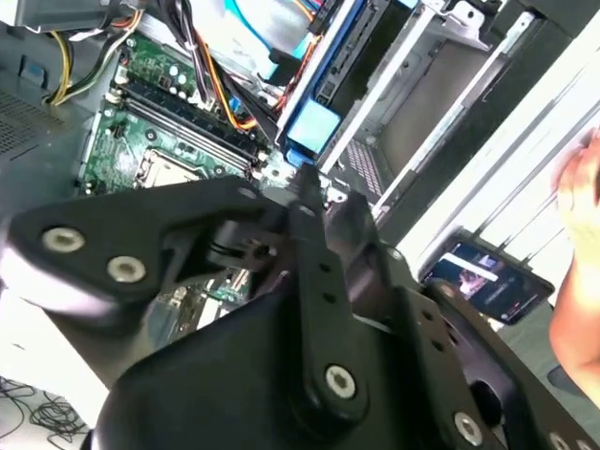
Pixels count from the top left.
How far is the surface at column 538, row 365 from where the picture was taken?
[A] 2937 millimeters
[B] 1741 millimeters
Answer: B
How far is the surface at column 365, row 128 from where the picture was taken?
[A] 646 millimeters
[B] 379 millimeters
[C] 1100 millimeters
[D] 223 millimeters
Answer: B
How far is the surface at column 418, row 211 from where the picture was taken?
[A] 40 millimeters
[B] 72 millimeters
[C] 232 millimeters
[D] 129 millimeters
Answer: C
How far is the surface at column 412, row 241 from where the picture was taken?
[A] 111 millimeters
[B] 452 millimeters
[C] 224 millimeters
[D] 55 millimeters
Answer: B
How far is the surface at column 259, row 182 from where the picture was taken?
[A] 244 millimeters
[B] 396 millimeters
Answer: B
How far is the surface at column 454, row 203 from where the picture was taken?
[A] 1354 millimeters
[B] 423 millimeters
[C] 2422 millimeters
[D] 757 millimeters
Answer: B
